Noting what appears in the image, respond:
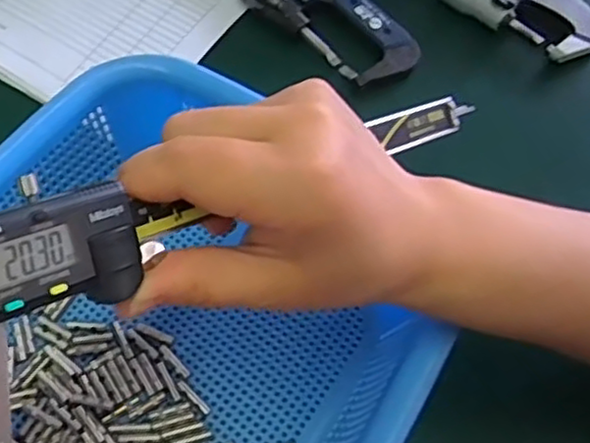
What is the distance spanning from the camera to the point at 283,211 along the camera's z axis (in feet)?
0.682

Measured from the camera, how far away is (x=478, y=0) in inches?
17.31

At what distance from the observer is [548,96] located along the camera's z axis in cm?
44.0

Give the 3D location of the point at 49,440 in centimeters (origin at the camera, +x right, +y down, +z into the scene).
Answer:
(-11.4, 10.3, 31.0)

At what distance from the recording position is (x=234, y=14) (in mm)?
437

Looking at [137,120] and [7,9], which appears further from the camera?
[7,9]

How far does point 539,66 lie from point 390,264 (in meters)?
0.254

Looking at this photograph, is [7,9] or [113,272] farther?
[7,9]

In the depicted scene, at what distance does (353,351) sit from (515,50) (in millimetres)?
215

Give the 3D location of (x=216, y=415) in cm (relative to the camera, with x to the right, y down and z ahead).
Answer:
(-3.8, 9.1, 32.7)

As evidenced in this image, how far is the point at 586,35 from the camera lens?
1.458 feet

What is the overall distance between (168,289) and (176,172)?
38mm

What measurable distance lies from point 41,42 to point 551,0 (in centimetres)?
32.0

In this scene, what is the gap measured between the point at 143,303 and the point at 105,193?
1.44 inches

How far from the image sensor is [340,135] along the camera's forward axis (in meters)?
0.218

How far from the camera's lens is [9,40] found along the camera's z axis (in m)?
0.410

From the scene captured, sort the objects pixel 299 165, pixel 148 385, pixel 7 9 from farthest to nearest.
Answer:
pixel 7 9, pixel 148 385, pixel 299 165

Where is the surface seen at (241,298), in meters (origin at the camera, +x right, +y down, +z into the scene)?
(-0.018, 0.025, 0.225)

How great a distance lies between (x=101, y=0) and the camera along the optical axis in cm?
43.4

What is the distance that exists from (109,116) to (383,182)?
169 mm

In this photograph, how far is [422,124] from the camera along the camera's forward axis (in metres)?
0.323

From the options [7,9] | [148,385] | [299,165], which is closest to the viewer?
[299,165]
